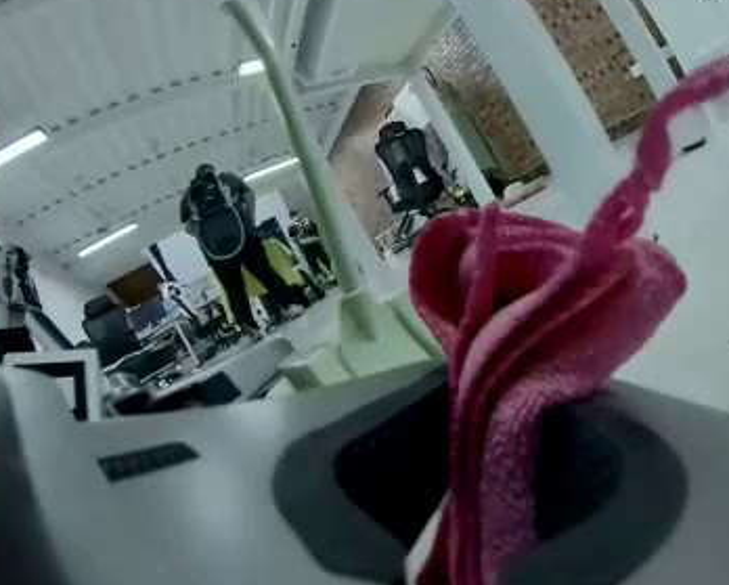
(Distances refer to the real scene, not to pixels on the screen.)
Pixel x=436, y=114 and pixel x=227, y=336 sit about 182.2 in from each other.
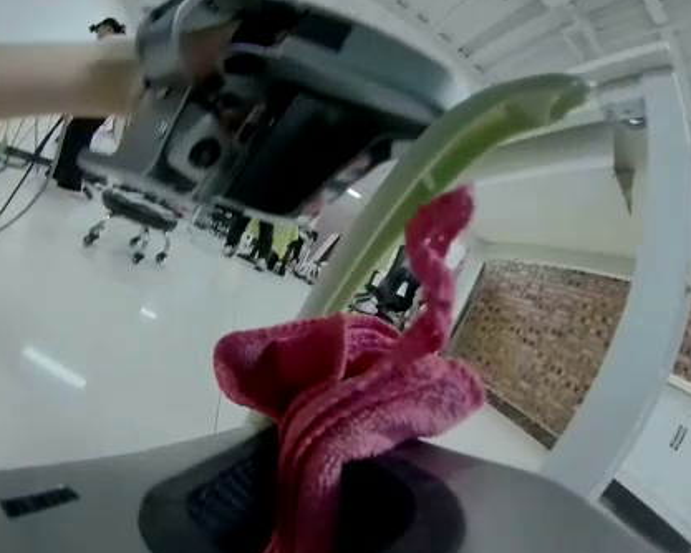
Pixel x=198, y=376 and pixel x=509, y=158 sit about 29.5 in from each other.
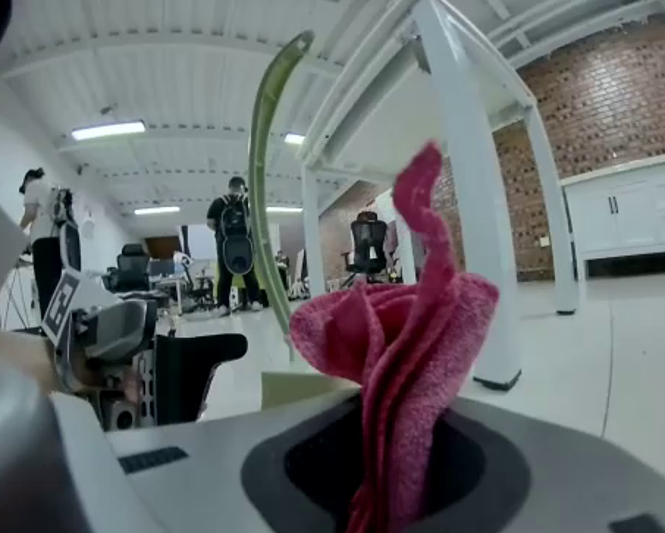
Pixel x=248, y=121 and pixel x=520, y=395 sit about 167.1 in from each other.
